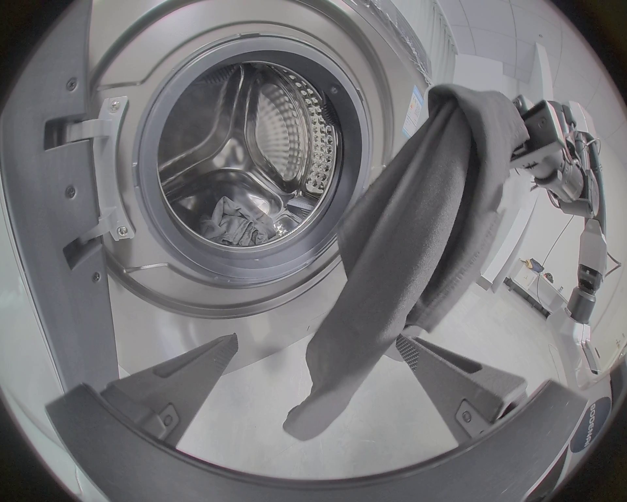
Question: From the camera, how far is the spot at column 200, row 296?
Answer: 20.4 cm

Question: Is the drum near column 261, row 144 less than 100 cm away from where the picture was taken?
Answer: yes

Question: Any idea how far the drum near column 261, row 144 is from the spot at column 268, row 282?
Answer: 37.0 cm

Question: Where along the depth axis is the spot at column 202, row 317, counting from the camera?
Answer: 21.3 cm

Question: Measure how far the spot at column 298, row 140 and the spot at column 345, row 182 are from each other.
Answer: 29.5 cm

Question: Between the spot at column 202, row 317 and the spot at column 220, row 386, what's the distance?
Answer: 26.8 cm

